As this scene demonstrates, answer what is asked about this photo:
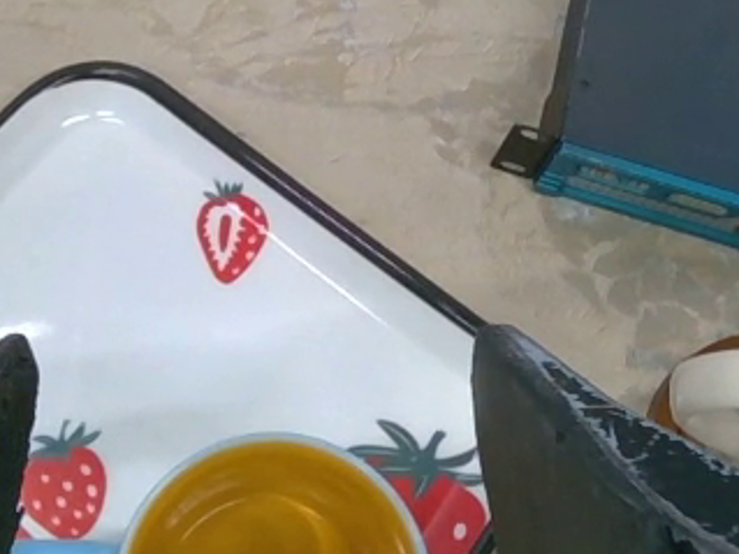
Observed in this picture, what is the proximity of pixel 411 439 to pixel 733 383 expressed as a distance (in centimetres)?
14.2

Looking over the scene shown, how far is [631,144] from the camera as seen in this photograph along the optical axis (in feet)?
1.38

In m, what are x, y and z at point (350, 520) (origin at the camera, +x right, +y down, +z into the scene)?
(-0.007, 0.080, 0.342)

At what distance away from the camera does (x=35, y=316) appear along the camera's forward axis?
1.316 feet

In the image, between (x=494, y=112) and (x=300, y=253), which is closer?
(x=300, y=253)

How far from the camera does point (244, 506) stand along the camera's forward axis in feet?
1.23

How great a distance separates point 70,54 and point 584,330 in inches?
10.27

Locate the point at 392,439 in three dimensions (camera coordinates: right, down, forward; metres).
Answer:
(0.008, 0.064, 0.408)

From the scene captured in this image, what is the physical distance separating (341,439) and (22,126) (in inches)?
7.48

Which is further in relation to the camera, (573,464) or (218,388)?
(218,388)

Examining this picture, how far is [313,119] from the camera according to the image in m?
0.45

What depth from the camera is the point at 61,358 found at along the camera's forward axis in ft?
1.31

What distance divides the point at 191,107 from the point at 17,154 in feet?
0.25

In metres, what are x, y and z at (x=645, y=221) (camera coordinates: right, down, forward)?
(0.123, -0.026, 0.456)

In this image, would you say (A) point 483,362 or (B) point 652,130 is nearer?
(A) point 483,362

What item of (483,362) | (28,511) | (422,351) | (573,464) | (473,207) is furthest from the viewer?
(473,207)

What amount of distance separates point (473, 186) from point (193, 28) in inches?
5.90

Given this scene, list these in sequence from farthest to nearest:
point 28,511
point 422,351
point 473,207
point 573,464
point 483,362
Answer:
point 473,207 > point 422,351 > point 28,511 > point 483,362 > point 573,464

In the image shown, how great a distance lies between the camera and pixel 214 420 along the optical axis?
40.0 cm

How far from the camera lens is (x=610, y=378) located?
0.43 m

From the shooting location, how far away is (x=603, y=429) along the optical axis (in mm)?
103

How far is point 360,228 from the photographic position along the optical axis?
435 mm

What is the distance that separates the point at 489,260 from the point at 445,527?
0.12 meters
